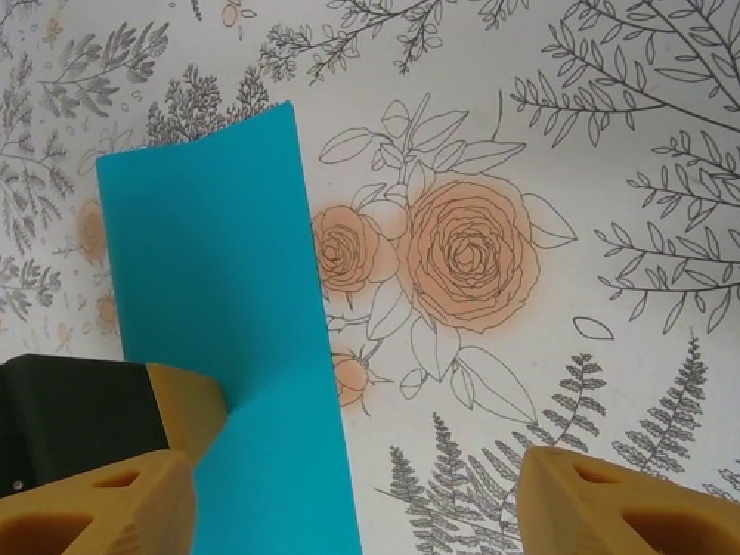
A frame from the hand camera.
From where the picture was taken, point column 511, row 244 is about 14.2cm away.
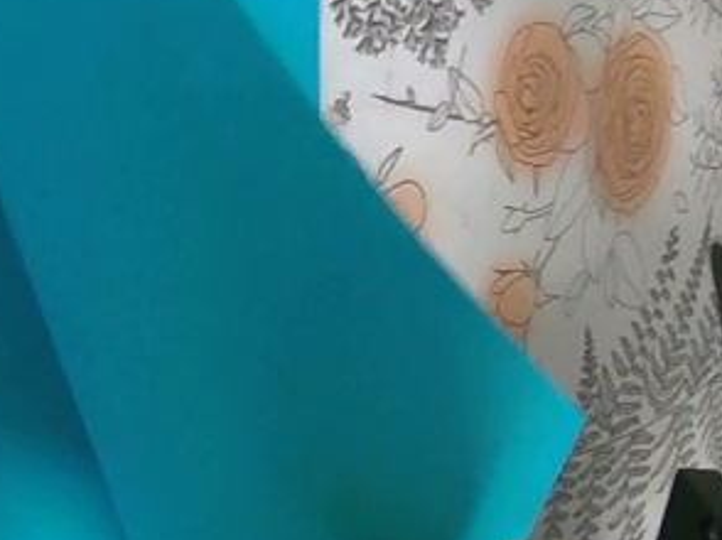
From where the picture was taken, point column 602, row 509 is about 22.5cm away.
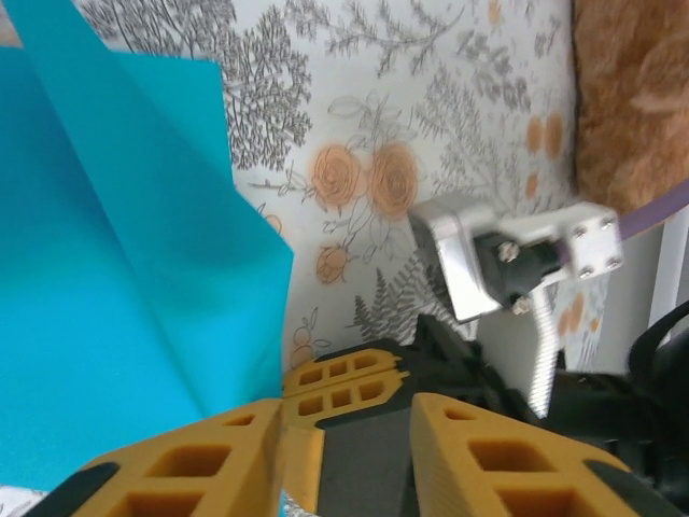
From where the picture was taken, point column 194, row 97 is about 13.9cm away.
